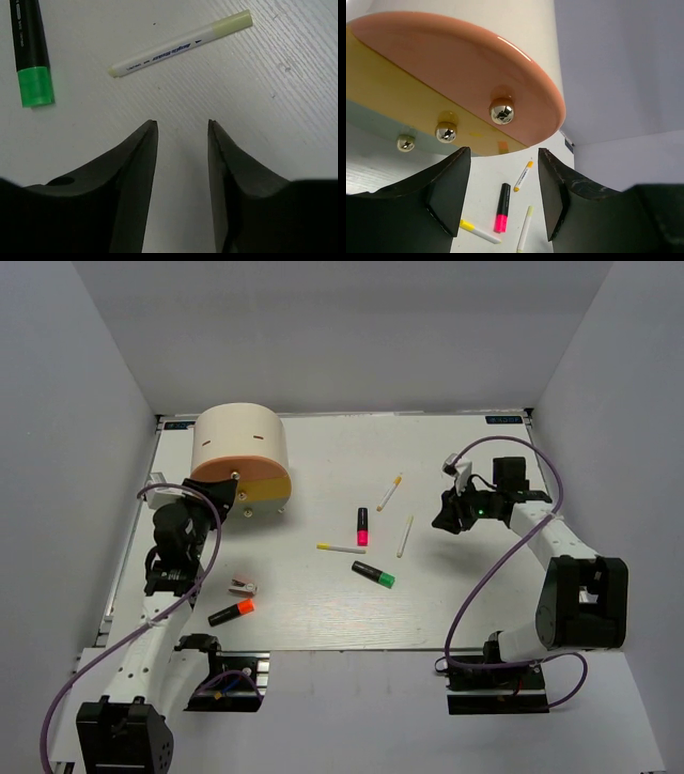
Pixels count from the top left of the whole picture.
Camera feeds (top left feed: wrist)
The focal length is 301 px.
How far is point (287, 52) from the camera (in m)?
0.226
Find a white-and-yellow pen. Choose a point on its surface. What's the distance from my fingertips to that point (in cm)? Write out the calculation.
Where the fingertips would meet: pixel (182, 128), depth ≈ 14.9 cm
White-and-yellow pen: pixel (180, 44), depth ≈ 23.6 cm
Ahead = object depth − fingertip depth = 23.6 − 14.9 = 8.7 cm
Right of the fingertips ≈ -0.5 cm
Down from the fingertips ≈ -5.6 cm
Distance = √(ahead² + right² + down²) = √(8.7² + (-0.5)² + (-5.6)²) = 10.4 cm
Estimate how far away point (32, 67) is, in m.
0.255
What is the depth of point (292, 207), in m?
0.032
